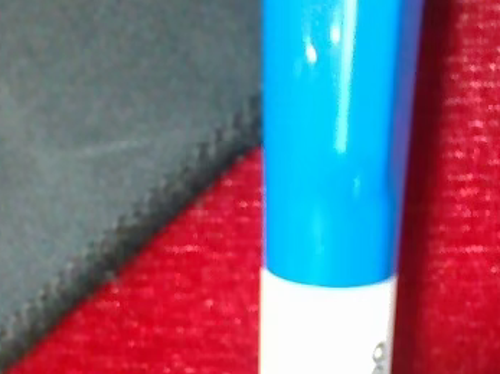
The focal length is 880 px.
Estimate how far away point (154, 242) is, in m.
0.11
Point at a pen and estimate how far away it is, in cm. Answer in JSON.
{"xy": [343, 15], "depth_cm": 8.2}
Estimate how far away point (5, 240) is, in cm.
10.4
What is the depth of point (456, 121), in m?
0.10
